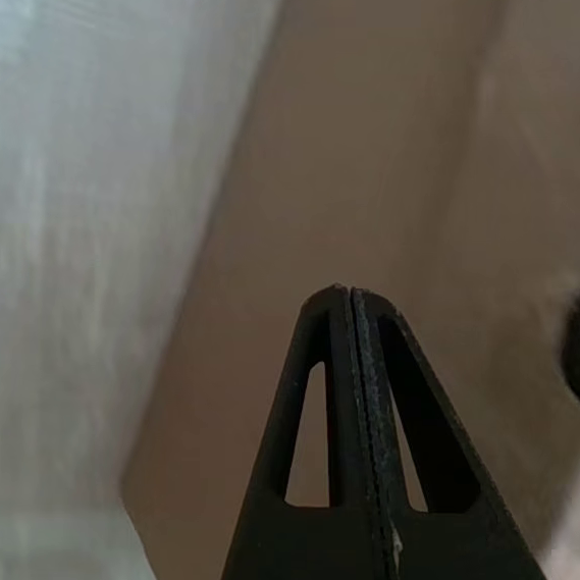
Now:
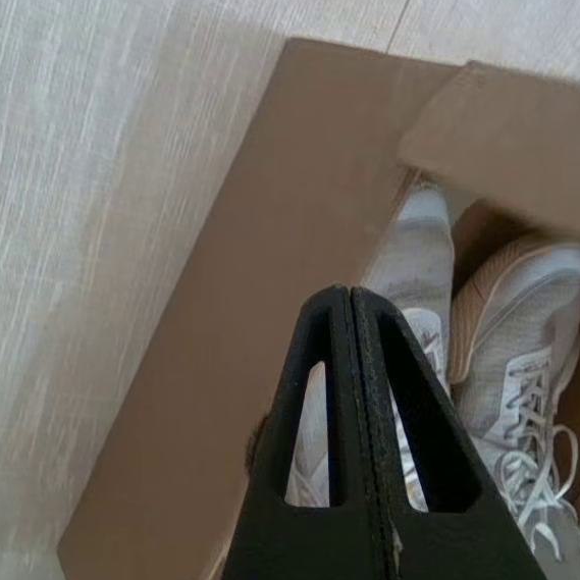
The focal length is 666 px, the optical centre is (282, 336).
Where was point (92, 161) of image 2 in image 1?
out of view
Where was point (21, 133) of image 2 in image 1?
out of view
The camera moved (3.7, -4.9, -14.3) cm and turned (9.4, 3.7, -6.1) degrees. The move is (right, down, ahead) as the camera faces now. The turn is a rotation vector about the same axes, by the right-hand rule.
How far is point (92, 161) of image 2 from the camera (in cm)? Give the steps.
In image 1: out of view, so can't triangulate
Estimated depth ≈ 29.9 cm
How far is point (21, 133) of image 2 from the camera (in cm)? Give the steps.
In image 1: out of view, so can't triangulate
Estimated depth ≈ 28.1 cm
